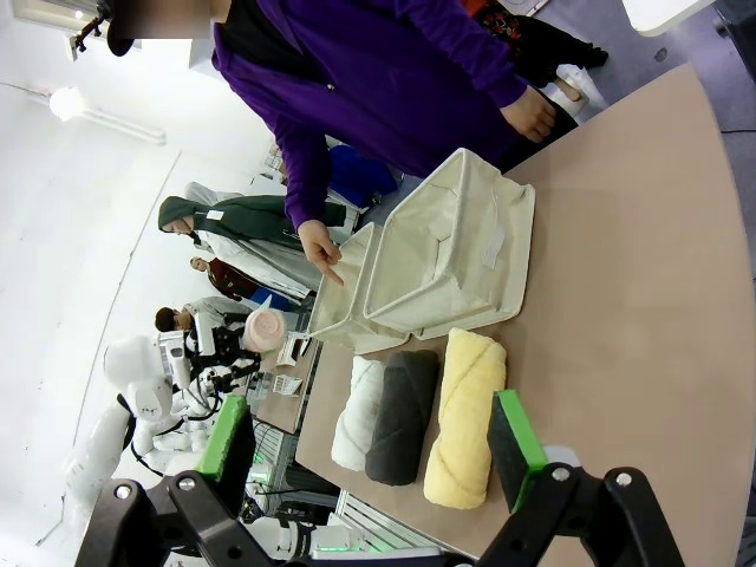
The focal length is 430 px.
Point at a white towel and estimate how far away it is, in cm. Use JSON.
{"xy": [352, 437], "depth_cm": 74.3}
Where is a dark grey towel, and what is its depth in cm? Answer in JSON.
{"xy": [410, 377], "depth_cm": 65.4}
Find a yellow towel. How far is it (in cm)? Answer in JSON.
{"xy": [476, 359], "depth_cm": 51.1}
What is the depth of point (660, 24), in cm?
44.6
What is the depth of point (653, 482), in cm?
29.6
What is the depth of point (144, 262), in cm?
520.2
